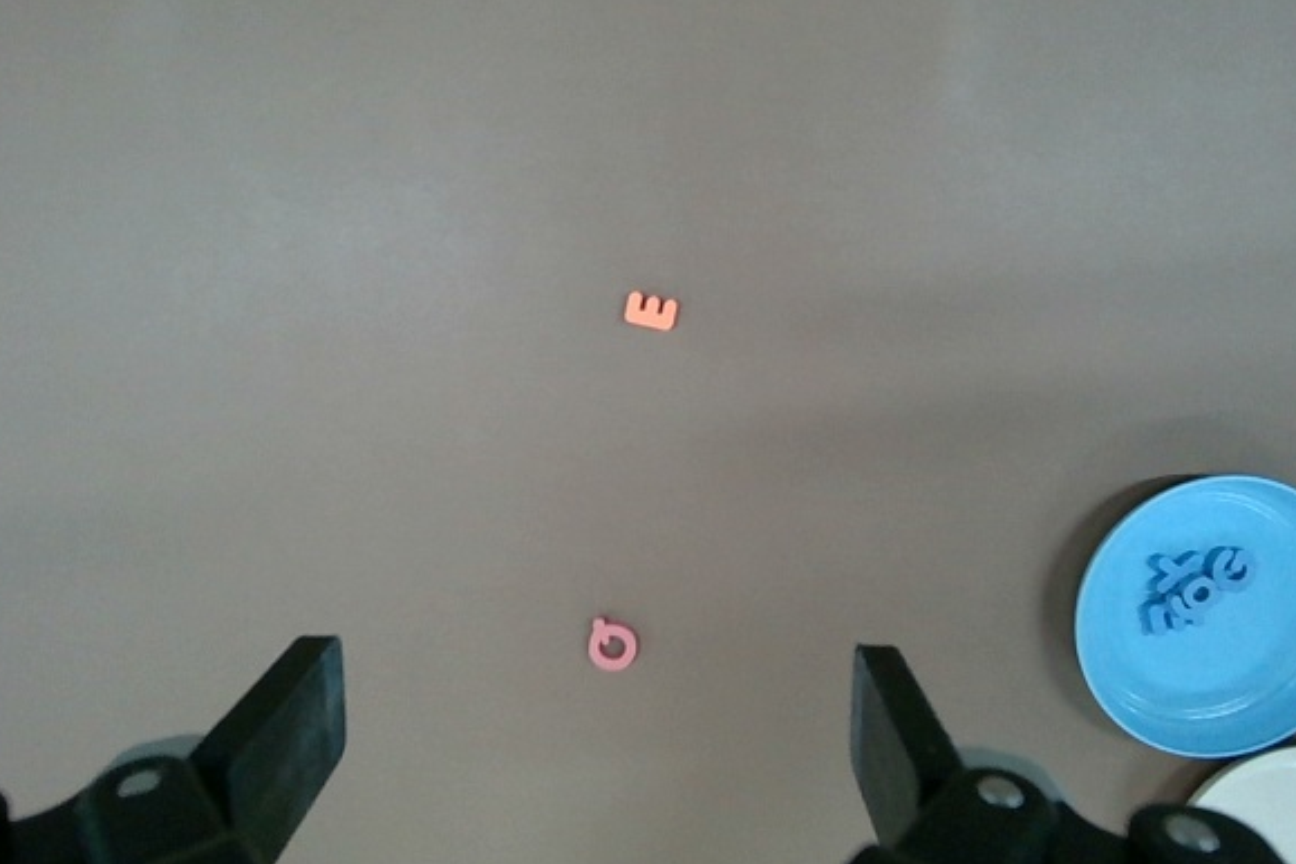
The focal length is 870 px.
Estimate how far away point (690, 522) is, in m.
0.592
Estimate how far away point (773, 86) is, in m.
0.563
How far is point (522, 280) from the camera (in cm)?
57.3
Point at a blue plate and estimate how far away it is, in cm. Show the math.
Location: (1221, 596)
Edges: (1218, 477), (1218, 755)
Span in the image = 755 − 477 = 278 px
Real span ≈ 19.5 cm
Distance from the camera = focal length × real span ÷ span in the image = 870 × 19.5 ÷ 278 = 61.0 cm
